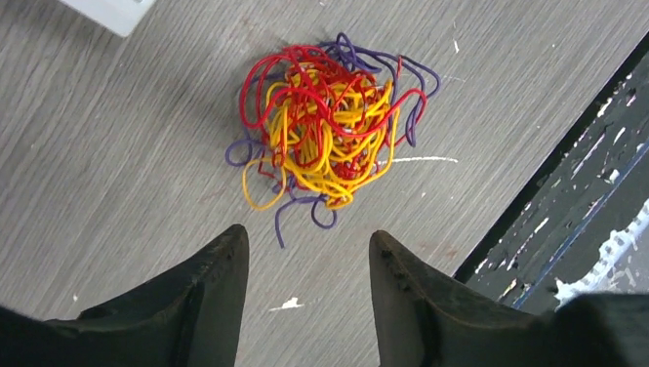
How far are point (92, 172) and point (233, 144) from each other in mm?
73

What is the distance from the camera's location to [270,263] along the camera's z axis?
26.3cm

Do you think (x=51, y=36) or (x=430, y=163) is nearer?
(x=51, y=36)

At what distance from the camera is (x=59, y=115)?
197mm

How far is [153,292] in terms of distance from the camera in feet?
0.285

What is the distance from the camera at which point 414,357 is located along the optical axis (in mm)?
82

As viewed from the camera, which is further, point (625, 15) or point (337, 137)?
point (625, 15)

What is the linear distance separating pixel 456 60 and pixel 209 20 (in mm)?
143

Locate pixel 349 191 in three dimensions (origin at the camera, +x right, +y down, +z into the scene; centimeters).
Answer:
(1.2, 0.4, 20.6)

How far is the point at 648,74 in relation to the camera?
0.305 meters

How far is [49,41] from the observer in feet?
0.608

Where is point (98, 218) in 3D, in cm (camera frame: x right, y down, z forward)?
(-12.0, 1.8, 22.0)

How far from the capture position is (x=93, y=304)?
0.236 meters

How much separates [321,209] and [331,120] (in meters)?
0.094

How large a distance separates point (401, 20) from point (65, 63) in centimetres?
17.1

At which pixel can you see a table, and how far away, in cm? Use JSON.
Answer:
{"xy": [47, 163], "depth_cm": 20.3}

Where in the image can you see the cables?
[326,128]

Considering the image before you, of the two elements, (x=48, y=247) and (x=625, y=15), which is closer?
(x=48, y=247)

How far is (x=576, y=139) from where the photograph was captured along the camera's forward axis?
1.010ft
